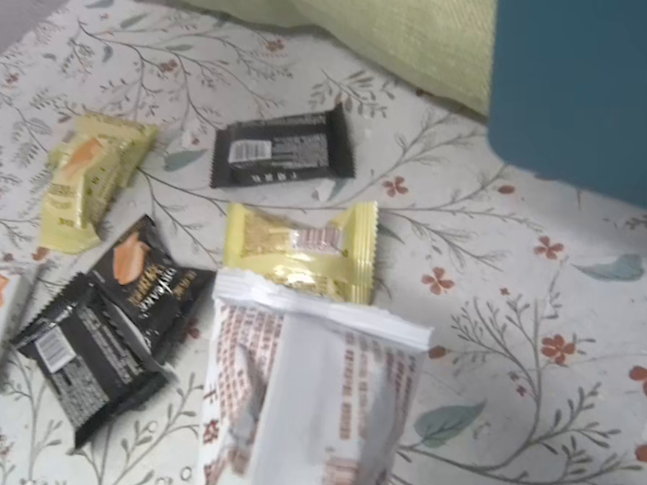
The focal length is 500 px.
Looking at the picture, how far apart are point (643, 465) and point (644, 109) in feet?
0.555

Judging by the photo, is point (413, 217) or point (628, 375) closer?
point (628, 375)

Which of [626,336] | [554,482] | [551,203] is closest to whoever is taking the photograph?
[554,482]

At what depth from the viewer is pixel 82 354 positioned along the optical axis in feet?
0.813

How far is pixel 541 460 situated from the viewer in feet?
0.689

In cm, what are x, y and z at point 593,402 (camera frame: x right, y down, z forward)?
(10.9, 6.2, 22.0)

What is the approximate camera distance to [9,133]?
1.281 ft

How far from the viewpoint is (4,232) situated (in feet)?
1.075

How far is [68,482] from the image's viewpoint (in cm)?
22.6

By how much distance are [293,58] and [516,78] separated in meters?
0.313

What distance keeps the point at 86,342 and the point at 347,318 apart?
0.649 ft

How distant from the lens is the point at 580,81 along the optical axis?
0.089m

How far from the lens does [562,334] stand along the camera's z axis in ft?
0.780

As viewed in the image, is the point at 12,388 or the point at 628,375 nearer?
the point at 628,375

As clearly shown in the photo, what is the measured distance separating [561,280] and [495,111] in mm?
173

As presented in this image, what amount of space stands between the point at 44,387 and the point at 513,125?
0.264 metres

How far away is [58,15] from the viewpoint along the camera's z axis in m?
0.486

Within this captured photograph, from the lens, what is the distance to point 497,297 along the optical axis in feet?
0.826

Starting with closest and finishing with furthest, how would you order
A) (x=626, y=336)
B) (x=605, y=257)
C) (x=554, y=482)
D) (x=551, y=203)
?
(x=554, y=482)
(x=626, y=336)
(x=605, y=257)
(x=551, y=203)

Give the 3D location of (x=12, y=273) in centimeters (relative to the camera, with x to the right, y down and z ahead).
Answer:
(-19.4, 1.8, 28.6)

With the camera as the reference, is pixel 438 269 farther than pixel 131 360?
Yes

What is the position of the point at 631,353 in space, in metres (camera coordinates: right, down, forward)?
(0.128, 0.045, 0.229)

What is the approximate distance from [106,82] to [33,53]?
11.4 centimetres
